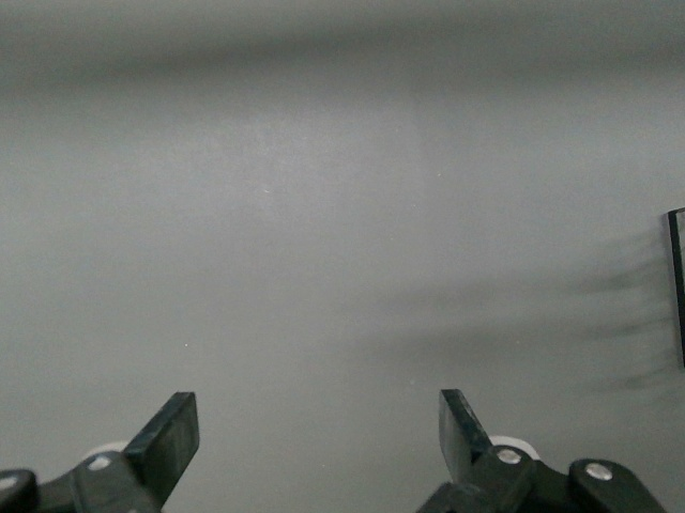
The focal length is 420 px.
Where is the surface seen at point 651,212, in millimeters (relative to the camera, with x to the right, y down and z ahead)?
(402, -64, 540)

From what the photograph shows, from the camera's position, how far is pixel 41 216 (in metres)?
0.572

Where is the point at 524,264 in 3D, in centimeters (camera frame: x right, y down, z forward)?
(24.0, 0.5, 55.5)

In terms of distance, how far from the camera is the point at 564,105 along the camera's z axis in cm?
52.8

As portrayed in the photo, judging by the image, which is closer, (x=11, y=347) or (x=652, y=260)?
(x=652, y=260)

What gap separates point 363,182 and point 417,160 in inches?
3.01

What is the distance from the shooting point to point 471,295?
56.3cm

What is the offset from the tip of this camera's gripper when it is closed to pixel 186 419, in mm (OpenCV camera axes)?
(-44, -8, -22)

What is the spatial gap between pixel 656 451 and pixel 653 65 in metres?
0.520

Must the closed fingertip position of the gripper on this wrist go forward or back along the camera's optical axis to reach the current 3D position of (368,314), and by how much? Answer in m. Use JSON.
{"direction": "forward", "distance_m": 0.407}

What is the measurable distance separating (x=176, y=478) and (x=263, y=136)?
18.92 inches

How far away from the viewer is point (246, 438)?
601 millimetres

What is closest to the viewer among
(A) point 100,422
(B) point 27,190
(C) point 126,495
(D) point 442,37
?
(C) point 126,495

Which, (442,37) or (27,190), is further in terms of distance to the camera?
(27,190)

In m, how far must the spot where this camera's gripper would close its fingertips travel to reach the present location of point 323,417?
0.458

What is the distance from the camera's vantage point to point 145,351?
1.938 ft

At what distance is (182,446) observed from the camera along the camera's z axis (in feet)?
0.451

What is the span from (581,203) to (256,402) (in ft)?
1.714

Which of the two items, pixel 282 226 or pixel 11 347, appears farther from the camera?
pixel 11 347

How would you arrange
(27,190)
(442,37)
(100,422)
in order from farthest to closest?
1. (100,422)
2. (27,190)
3. (442,37)

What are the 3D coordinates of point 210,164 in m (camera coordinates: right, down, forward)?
(-0.182, -0.130, 0.554)

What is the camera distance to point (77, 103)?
55.1 cm

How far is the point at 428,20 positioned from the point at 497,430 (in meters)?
0.559

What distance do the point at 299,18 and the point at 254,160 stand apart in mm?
189

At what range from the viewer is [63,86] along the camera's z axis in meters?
0.549

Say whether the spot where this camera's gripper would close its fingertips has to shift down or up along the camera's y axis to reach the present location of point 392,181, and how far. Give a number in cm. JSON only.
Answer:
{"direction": "up", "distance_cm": 16.8}

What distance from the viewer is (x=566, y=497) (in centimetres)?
9.7
